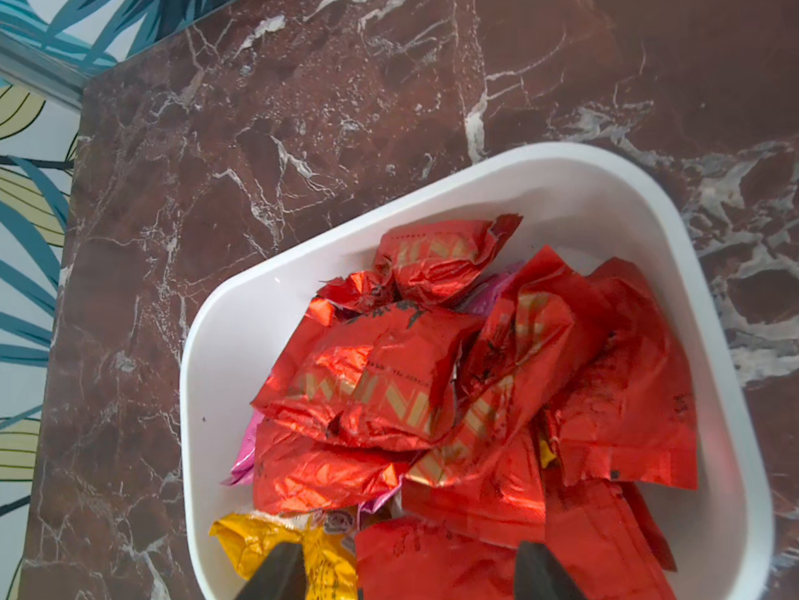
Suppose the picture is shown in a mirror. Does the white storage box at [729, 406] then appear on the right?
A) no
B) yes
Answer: A)
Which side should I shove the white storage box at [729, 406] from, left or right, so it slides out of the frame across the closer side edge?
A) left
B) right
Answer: A)
